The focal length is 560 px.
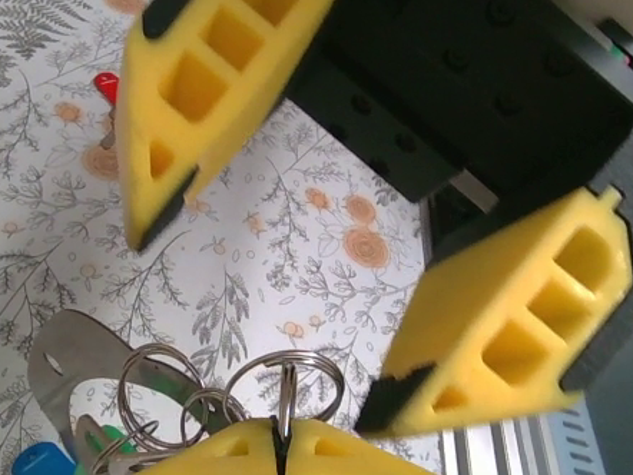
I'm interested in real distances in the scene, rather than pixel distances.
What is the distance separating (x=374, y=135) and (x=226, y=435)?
10.0 centimetres

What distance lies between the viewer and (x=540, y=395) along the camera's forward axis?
0.350ft

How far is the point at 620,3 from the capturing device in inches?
4.99

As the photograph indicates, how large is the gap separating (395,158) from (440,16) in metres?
0.043

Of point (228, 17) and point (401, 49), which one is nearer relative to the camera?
point (228, 17)

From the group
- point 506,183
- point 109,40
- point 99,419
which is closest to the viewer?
point 506,183

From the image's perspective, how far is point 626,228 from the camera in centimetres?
11.4

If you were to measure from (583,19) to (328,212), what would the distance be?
1.070ft

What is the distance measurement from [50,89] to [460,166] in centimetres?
36.7

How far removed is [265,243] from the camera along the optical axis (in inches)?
15.81

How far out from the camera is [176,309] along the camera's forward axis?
33.8cm

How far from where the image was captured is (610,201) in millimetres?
113

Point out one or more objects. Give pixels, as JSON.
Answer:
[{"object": "keyring", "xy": [287, 379]}]

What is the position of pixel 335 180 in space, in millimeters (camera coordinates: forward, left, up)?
(477, -16, 48)

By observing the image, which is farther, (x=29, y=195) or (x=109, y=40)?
(x=109, y=40)

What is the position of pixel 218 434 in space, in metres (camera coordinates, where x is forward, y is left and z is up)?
(0.082, 0.015, -0.030)

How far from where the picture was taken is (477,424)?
0.105 meters

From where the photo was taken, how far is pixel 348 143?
16.5 cm
